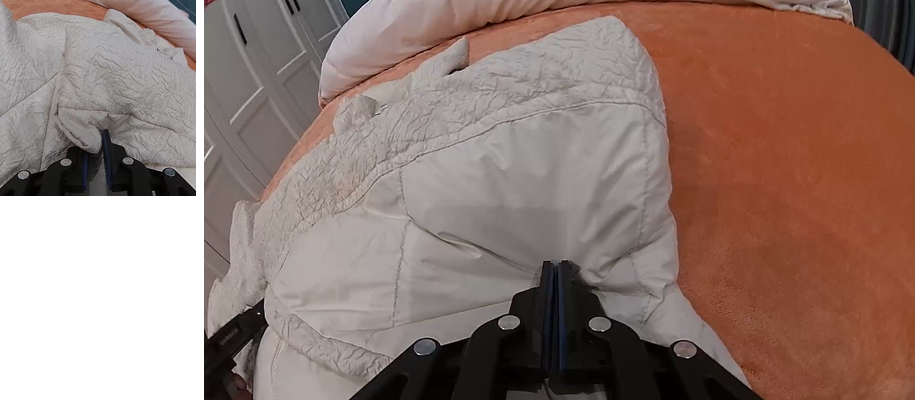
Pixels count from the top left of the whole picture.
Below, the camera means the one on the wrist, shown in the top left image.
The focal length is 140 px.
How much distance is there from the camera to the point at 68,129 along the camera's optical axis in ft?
0.31

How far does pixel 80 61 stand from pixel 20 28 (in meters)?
0.12

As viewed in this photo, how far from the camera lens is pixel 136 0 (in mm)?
471

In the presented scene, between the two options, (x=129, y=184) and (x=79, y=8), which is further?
(x=79, y=8)

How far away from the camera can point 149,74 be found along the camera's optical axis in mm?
129

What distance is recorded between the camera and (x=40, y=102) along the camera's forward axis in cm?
10.6

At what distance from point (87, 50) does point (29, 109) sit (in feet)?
0.23

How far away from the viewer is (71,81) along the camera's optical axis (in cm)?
11.1

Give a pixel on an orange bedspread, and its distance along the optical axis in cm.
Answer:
[56, 4], 35.6 cm

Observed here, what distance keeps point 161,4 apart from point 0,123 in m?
0.69

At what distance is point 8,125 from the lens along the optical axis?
0.268 feet

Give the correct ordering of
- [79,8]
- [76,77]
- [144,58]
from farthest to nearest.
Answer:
[79,8]
[144,58]
[76,77]

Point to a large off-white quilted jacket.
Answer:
(114, 76)

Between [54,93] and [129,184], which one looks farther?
[54,93]

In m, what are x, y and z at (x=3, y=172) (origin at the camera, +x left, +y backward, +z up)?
(0.060, -0.063, -0.047)

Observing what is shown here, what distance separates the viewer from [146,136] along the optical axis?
4.54 inches

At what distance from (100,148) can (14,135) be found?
6.3 centimetres

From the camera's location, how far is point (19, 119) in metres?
0.09

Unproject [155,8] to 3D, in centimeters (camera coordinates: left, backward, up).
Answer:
(-25.6, -47.8, 39.5)
